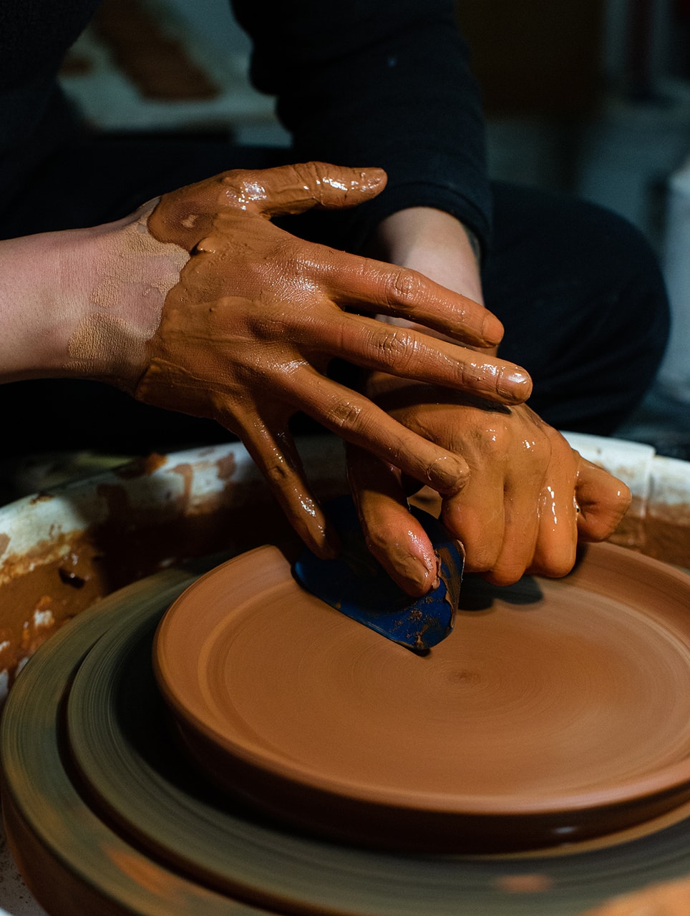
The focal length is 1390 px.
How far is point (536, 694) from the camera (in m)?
0.54
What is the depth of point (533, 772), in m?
0.50
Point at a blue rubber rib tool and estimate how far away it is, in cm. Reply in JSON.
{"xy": [378, 589], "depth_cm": 58.7}
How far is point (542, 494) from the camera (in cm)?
57.5
